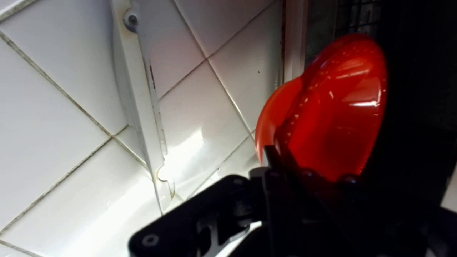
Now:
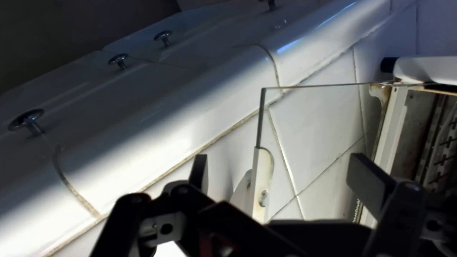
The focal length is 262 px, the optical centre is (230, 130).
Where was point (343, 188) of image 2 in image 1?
[268, 56]
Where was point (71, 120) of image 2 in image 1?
out of view
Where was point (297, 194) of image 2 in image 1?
[208, 56]
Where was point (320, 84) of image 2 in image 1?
out of view
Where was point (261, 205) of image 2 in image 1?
[131, 30]
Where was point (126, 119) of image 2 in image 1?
out of view
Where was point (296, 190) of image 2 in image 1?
[207, 50]
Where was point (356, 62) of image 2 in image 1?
out of view
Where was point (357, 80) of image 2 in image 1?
out of view
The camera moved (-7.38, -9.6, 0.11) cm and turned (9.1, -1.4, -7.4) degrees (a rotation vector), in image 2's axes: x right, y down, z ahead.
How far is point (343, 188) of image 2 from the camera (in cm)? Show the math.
Same point in image 1: (268, 56)
Lens distortion: small
Corrected for the turn = (268, 56) rotated by (-9.1, 1.4, 7.4) degrees = (280, 105)
Shift in y = 105 - 188 = -83 px
Pixels from centre = 105 - 130 = -25 px
Depth = (focal length · move down - pixels from centre · move ahead) / shift = (262 · (-9.6) - (-25) · 0.11) / (-83) = (-2515.2 - (-2.75)) / (-83) = -2512.45 / (-83) = 30.3 cm
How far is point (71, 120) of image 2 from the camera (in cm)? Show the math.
Same point in image 1: out of view, so can't triangulate
Depth ≈ 24.2 cm
